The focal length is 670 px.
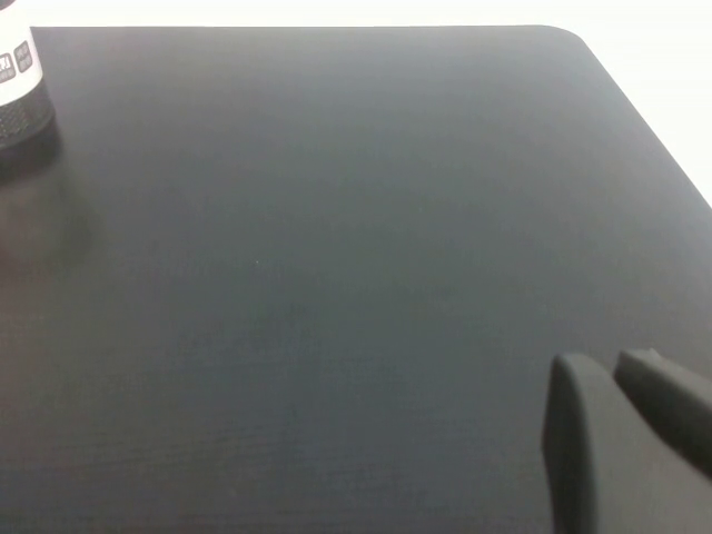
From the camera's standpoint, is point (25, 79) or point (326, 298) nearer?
point (326, 298)

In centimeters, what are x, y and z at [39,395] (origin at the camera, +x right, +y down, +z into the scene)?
(-12.2, 4.8, 26.9)

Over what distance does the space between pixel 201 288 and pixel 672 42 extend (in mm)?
527

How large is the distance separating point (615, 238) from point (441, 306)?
131 mm

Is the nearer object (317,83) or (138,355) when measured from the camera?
(138,355)

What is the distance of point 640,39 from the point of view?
64.9 centimetres

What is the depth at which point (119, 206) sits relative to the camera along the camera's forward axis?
1.235ft

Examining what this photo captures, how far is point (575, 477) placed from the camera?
3.82 inches

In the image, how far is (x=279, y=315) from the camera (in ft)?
1.041

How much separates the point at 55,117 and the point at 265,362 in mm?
266

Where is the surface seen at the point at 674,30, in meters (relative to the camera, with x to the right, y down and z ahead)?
(0.302, -0.225, 0.621)

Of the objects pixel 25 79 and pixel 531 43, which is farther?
pixel 531 43

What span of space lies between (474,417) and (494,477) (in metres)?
0.029

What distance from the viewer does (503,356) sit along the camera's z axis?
1.011 feet

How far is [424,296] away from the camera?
336mm

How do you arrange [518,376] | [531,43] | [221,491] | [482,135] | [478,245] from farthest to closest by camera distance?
[531,43] > [482,135] > [478,245] > [518,376] > [221,491]

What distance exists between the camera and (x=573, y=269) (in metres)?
0.365

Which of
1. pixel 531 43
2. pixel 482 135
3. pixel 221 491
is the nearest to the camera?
pixel 221 491

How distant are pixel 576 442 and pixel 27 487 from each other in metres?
0.209

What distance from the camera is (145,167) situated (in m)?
0.411

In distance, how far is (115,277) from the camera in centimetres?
32.9

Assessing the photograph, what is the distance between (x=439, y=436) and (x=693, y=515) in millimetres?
203

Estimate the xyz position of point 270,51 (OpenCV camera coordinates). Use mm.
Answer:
(-65, -191, 575)
